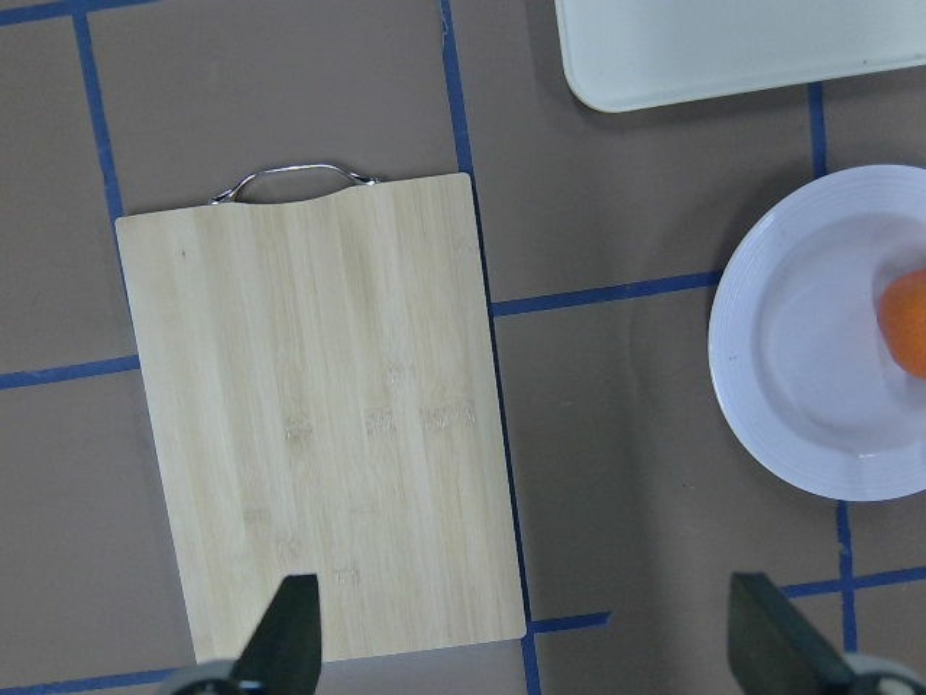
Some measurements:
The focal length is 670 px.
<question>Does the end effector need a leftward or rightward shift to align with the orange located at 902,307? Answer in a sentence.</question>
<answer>Compared with the jaws, the orange located at 902,307 is off to the right.</answer>
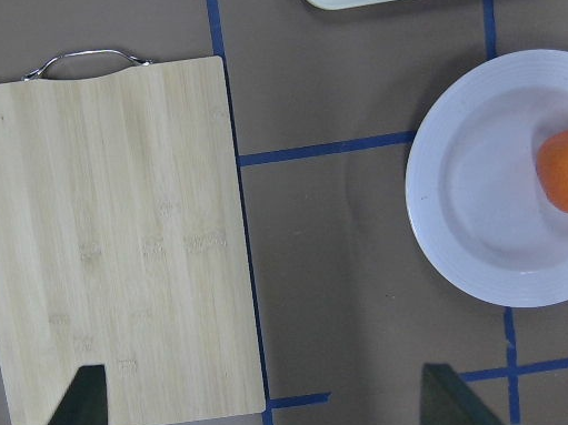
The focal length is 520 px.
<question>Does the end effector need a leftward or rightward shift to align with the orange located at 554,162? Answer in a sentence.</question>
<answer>Compared with the jaws, the orange located at 554,162 is off to the right.</answer>
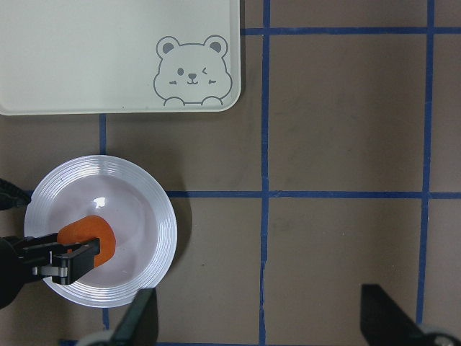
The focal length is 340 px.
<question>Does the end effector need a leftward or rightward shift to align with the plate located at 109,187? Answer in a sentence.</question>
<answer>Compared with the jaws, the plate located at 109,187 is off to the left.</answer>
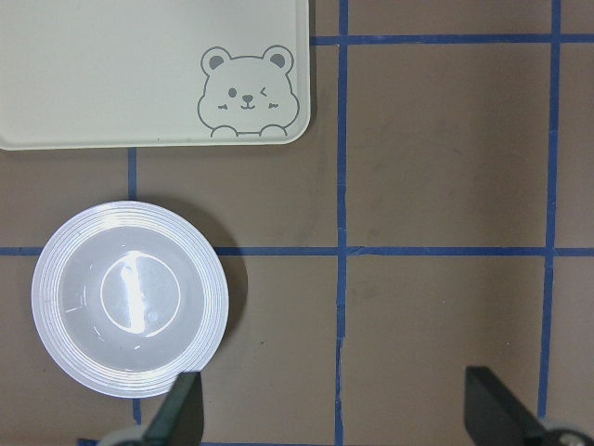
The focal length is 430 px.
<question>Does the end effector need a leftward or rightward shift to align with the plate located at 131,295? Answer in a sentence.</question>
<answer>Compared with the jaws, the plate located at 131,295 is off to the left.</answer>
